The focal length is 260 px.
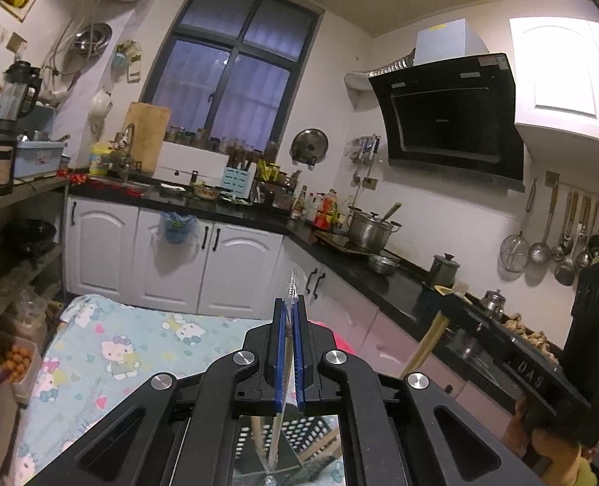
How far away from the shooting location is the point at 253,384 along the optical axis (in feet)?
0.225

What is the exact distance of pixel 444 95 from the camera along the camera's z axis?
3.082 ft

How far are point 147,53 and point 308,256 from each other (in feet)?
5.800

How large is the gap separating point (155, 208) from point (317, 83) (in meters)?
1.572

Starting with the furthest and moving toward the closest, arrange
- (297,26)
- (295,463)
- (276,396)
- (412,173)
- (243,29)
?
(297,26)
(243,29)
(412,173)
(295,463)
(276,396)

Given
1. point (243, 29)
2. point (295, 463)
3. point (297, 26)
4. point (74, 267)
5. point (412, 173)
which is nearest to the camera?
point (295, 463)

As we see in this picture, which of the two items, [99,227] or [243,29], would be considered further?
[243,29]

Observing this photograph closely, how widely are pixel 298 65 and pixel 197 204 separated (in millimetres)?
1472

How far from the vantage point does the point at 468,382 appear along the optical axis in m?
0.470

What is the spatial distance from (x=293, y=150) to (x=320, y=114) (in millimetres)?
391

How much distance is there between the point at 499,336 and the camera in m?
0.119

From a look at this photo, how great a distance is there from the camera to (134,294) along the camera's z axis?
1.232m

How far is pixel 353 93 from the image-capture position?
196.4 cm

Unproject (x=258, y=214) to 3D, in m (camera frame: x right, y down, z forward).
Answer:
(-0.250, -0.177, 1.606)

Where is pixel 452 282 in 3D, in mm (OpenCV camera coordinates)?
(698, 178, 1039)

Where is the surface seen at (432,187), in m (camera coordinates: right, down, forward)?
(0.738, -0.308, 1.287)

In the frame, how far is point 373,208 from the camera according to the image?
1688mm

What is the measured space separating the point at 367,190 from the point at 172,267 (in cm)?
135.0

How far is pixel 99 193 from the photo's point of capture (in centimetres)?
99.6

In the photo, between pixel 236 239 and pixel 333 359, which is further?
pixel 236 239

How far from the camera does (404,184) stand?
1481 millimetres

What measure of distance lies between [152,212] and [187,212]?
0.598ft

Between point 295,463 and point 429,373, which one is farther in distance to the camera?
point 429,373
